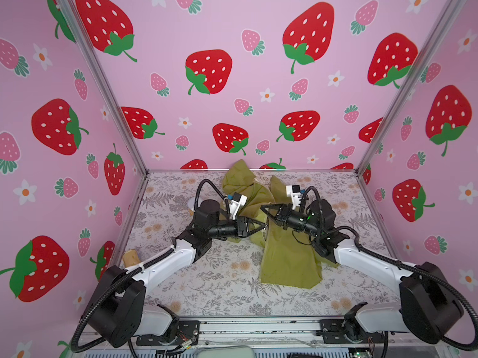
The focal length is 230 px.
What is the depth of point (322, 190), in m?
1.160
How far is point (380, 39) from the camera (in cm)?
80.0
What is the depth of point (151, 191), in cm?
115.3
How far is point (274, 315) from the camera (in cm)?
79.6
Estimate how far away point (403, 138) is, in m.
0.946
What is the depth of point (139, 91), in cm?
93.4
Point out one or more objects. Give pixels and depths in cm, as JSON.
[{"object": "small white-lidded can", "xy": [191, 204], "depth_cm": 102.5}, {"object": "aluminium base rail", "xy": [334, 332], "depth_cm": 75.1}, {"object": "white device on rail", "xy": [232, 355], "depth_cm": 68.5}]
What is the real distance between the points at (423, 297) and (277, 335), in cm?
48.8
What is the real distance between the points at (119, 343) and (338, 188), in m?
1.088
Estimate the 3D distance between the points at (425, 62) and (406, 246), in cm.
70.5
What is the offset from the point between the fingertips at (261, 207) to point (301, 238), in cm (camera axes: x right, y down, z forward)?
11.9, 9.4, -5.8
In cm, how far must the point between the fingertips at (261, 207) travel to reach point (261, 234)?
17.6
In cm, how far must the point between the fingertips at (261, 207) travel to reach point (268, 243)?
21.3
